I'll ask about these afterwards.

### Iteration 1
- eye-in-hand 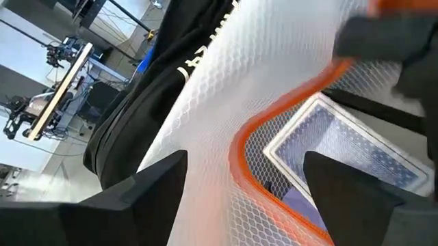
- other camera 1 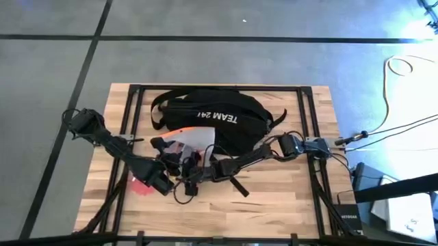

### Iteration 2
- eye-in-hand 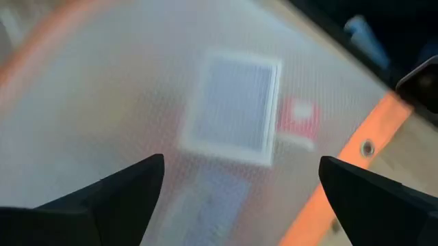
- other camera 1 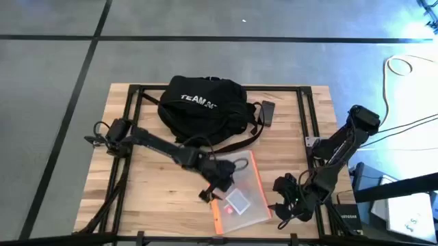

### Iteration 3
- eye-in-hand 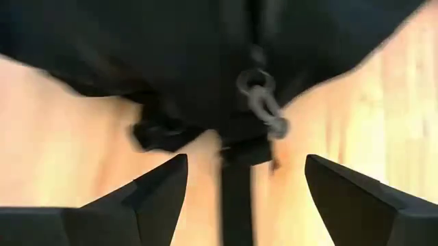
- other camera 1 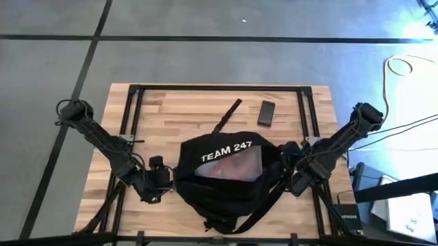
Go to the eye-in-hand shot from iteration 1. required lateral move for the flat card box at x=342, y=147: right
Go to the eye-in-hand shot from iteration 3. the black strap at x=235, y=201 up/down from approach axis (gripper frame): 5.4 centimeters down
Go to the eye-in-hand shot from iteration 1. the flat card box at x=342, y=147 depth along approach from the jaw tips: 7.2 centimeters
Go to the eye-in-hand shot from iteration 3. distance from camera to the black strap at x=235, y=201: 16.5 centimeters
